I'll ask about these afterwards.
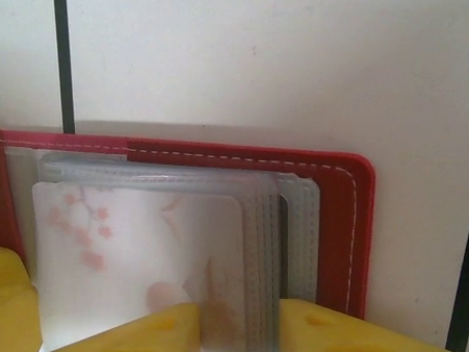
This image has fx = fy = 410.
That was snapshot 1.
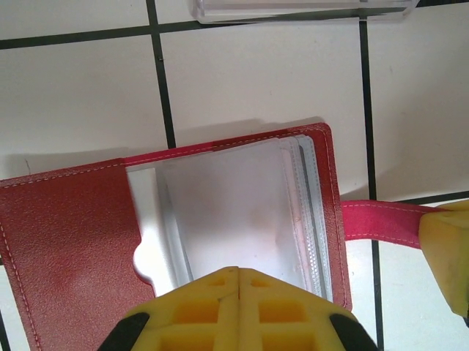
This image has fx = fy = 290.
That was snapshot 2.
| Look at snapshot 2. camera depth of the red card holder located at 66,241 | 13 centimetres |
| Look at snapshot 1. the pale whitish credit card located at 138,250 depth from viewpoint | 9 centimetres |
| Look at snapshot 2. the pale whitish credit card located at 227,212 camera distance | 14 centimetres |
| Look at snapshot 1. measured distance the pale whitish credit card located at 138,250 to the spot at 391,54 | 7 centimetres |
